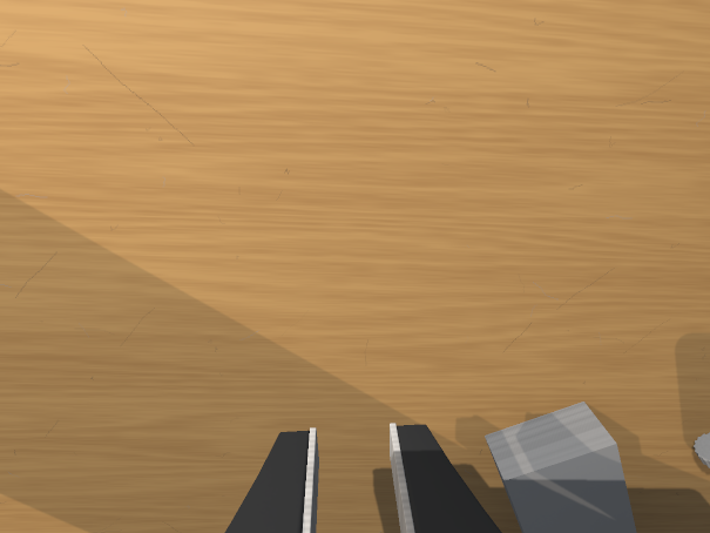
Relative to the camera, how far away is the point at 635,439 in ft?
0.55

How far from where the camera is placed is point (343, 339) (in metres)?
0.14

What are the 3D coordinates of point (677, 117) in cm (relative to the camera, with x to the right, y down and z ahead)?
(8.6, -4.0, 11.9)

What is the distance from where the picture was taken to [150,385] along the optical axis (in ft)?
0.47

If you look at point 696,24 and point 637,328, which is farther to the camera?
point 637,328

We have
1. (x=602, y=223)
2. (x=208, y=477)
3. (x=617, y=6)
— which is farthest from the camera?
(x=208, y=477)

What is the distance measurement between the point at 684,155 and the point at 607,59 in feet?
0.12

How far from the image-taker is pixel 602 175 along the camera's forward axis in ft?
0.41

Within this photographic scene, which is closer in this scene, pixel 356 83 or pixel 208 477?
pixel 356 83

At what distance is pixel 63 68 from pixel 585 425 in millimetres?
182

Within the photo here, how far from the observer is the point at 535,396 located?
15.6cm

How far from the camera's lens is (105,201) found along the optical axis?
0.12m

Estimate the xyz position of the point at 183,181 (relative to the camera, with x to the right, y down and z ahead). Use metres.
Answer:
(-0.046, -0.023, 0.118)

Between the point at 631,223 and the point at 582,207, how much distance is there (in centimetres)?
1.7

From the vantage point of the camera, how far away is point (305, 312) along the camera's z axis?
0.14 metres

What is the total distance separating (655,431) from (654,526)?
55 millimetres

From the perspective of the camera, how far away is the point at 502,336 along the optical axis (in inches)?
5.70
